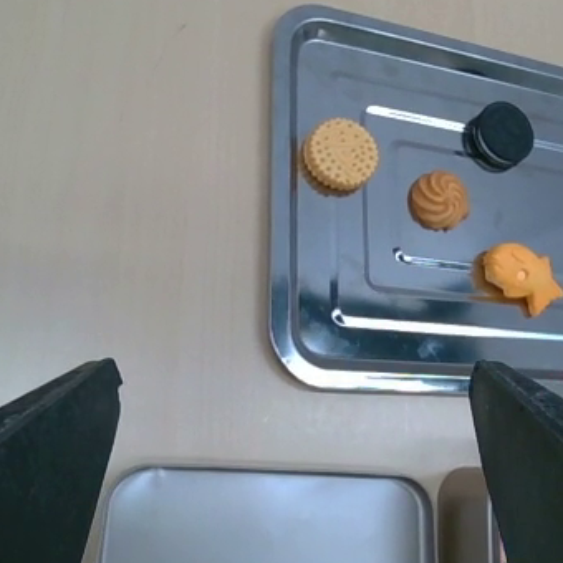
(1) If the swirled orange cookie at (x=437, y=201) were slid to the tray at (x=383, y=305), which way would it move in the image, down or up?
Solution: Down
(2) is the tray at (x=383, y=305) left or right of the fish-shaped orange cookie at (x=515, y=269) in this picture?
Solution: Left
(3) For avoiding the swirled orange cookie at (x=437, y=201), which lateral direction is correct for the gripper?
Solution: Left
